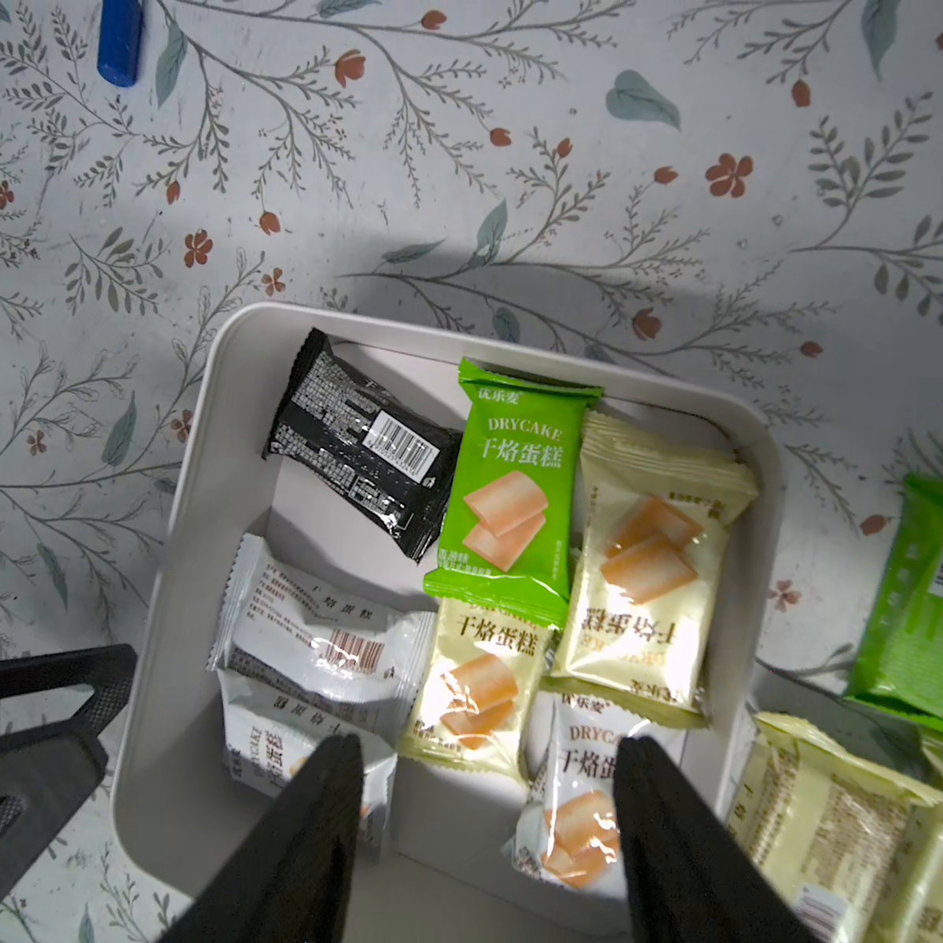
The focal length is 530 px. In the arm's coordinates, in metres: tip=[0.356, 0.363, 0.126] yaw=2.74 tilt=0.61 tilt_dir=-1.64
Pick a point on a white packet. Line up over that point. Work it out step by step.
White packet: pixel (578, 785)
Spot straight below the gripper: (554, 647)
Error right in the picture ≈ 0.008 m
Error up in the picture ≈ -0.044 m
Picture right, in the arm's axes = (cos(yaw), sin(yaw)) = (cos(2.74), sin(2.74)) = (-0.920, 0.391)
Picture up, in the arm's axes = (-sin(yaw), cos(yaw)) = (-0.391, -0.920)
Move = error right · picture right + error up · picture up = 0.008 · (-0.920, 0.391) + (-0.044) · (-0.391, -0.920) = (0.010, 0.044) m
Goal = tip + move = (0.356, 0.363) + (0.010, 0.044) = (0.366, 0.407) m
Distance to move = √(0.010² + 0.044²) = 0.045 m
Lined up to begin with (within 0.02 m)? 0.045 ≥ 0.02, so no
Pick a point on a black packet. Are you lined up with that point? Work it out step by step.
Black packet: pixel (367, 456)
Spot straight below the gripper: (554, 647)
Error right in the picture ≈ -0.073 m
Error up in the picture ≈ 0.065 m
Picture right, in the arm's axes = (cos(yaw), sin(yaw)) = (cos(2.74), sin(2.74)) = (-0.920, 0.391)
Picture up, in the arm's axes = (-sin(yaw), cos(yaw)) = (-0.391, -0.920)
Move = error right · picture right + error up · picture up = -0.073 · (-0.920, 0.391) + 0.065 · (-0.391, -0.920) = (0.042, -0.088) m
Goal = tip + move = (0.356, 0.363) + (0.042, -0.088) = (0.398, 0.275) m
Distance to move = √(0.042² + (-0.088)²) = 0.098 m
Lined up (within 0.02 m)? 0.098 ≥ 0.02, so no
